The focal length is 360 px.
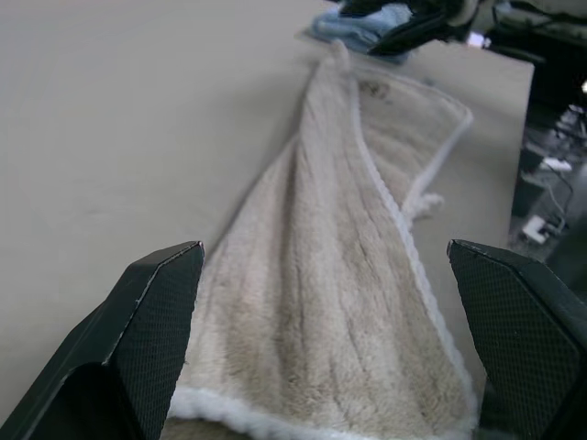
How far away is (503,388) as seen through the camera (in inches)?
2.99

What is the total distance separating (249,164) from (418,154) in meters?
0.151

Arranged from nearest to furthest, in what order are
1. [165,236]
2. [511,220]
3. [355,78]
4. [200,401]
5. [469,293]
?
1. [469,293]
2. [200,401]
3. [165,236]
4. [511,220]
5. [355,78]

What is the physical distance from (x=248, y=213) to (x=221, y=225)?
0.055 feet

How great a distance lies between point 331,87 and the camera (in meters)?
0.382

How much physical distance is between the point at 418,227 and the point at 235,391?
156mm

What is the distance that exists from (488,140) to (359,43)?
25.3 cm

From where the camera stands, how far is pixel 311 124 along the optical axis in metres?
0.299

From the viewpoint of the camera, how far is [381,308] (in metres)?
0.180

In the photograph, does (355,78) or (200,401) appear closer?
(200,401)

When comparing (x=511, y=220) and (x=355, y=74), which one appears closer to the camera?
(x=511, y=220)

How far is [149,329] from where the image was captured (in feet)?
0.220

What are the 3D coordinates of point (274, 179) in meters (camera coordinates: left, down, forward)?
(0.013, -0.028, 0.237)

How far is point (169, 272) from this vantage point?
0.079 m

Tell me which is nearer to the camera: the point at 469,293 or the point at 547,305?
the point at 547,305

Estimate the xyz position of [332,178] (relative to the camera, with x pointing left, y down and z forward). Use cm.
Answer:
(-2.6, -3.0, 24.9)

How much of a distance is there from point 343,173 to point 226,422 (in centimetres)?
17.6

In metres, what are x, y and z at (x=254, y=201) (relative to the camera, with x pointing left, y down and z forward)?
(0.024, -0.013, 0.217)

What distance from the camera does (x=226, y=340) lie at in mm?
152

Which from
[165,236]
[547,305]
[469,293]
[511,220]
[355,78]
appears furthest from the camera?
[355,78]

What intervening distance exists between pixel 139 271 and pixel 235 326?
9.2 cm

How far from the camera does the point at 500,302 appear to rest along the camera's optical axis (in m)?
0.077

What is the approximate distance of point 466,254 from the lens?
0.303 feet
